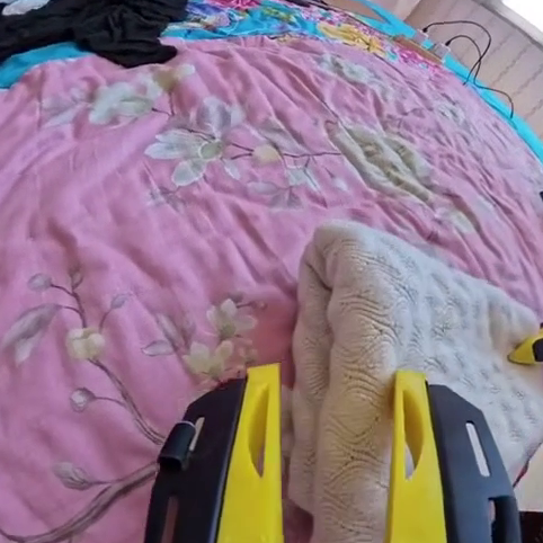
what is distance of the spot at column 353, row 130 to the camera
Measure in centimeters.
40 centimeters.
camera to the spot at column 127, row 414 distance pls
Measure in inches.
6 inches.
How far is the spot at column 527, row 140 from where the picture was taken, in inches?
29 inches.
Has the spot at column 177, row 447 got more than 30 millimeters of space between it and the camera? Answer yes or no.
Yes.
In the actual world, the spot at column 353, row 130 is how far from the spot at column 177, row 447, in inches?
16 inches.
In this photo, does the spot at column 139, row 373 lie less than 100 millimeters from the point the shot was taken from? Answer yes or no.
No.
